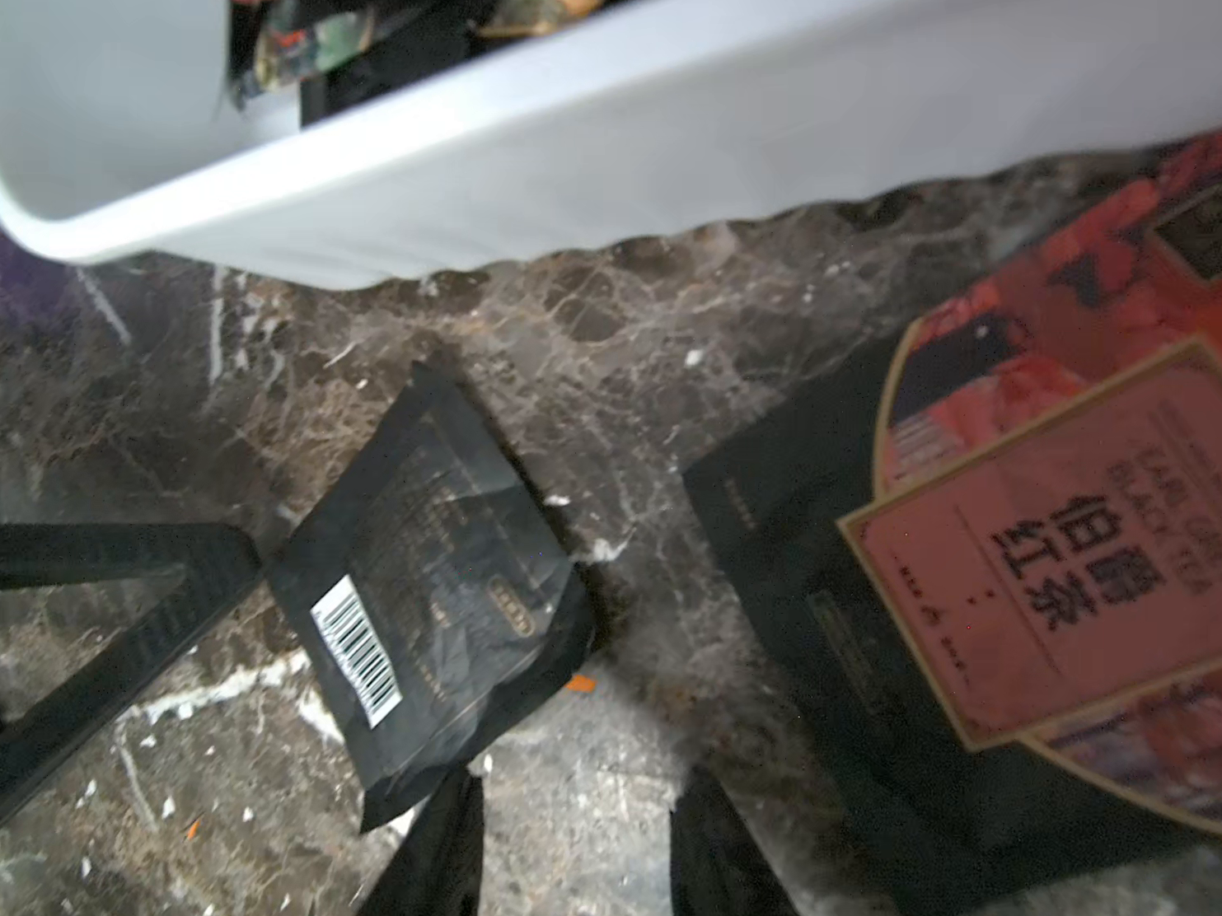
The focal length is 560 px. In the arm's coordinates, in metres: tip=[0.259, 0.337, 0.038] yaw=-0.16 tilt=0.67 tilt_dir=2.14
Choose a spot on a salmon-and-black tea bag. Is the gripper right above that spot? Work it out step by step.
Salmon-and-black tea bag: at (1070, 562)
Where the gripper would land: (627, 730)
Gap right in the image ~ 0.071 m
Gap up in the image ~ 0.039 m
Image right, in the arm's axes = (cos(yaw), sin(yaw)) = (cos(-0.16), sin(-0.16)) = (0.987, -0.159)
Image up, in the arm's axes = (-sin(yaw), cos(yaw)) = (0.159, 0.987)
Move = gap right * image right + gap up * image up = 0.071 * (0.987, -0.159) + 0.039 * (0.159, 0.987) = (0.076, 0.027) m
Goal = tip + move = (0.259, 0.337) + (0.076, 0.027) = (0.335, 0.364) m
Length of the move = sqrt(0.076**2 + 0.027**2) = 0.081 m
Lined up (within 0.02 m)? 0.081 >= 0.02, so no
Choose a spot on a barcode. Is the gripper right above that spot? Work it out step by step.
Barcode: at (357, 651)
Where the gripper would land: (627, 730)
Gap right in the image ~ -0.077 m
Gap up in the image ~ 0.006 m
Image right, in the arm's axes = (cos(yaw), sin(yaw)) = (cos(-0.16), sin(-0.16)) = (0.987, -0.159)
Image up, in the arm's axes = (-sin(yaw), cos(yaw)) = (0.159, 0.987)
Move = gap right * image right + gap up * image up = -0.077 * (0.987, -0.159) + 0.006 * (0.159, 0.987) = (-0.075, 0.018) m
Goal = tip + move = (0.259, 0.337) + (-0.075, 0.018) = (0.184, 0.355) m
Length of the move = sqrt((-0.075)**2 + 0.018**2) = 0.077 m
Lined up (within 0.02 m)? 0.077 >= 0.02, so no
